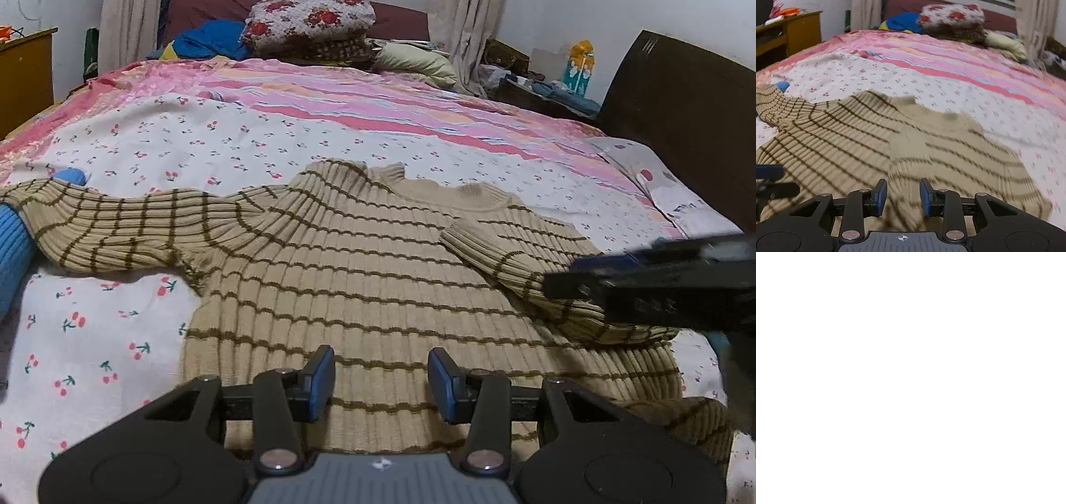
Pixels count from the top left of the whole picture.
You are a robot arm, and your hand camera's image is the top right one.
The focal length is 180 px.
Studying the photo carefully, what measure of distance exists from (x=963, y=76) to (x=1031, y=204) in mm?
414

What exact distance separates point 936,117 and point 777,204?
0.28 meters

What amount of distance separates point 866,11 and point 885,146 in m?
2.18

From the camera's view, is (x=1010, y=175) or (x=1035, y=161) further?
(x=1035, y=161)

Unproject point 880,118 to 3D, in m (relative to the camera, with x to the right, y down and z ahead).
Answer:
(-0.053, -0.013, 0.305)

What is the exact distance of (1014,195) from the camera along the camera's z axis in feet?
0.63

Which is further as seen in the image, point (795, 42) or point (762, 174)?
point (795, 42)

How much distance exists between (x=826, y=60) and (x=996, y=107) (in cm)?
52.3

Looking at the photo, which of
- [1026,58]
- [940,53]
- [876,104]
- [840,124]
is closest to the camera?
[840,124]

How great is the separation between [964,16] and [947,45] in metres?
0.67

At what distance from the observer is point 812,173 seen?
19.8 cm

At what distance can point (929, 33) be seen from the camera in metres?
1.44

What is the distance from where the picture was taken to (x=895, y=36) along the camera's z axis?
0.94 m

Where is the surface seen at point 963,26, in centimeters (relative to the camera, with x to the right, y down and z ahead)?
(45.7, -86.6, 132.7)

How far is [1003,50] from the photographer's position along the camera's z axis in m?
1.23

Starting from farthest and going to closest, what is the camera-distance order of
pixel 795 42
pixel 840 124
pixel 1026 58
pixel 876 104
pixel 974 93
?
pixel 1026 58
pixel 795 42
pixel 974 93
pixel 876 104
pixel 840 124

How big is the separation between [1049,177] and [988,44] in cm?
136.9

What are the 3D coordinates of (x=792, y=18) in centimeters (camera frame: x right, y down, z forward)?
(-85.8, -82.9, 92.1)

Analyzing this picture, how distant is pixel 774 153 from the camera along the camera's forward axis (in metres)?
0.20

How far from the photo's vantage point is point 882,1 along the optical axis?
71.75 inches

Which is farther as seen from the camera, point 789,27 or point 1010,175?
point 789,27

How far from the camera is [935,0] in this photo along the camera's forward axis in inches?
65.50

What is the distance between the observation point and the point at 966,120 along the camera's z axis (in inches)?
12.10
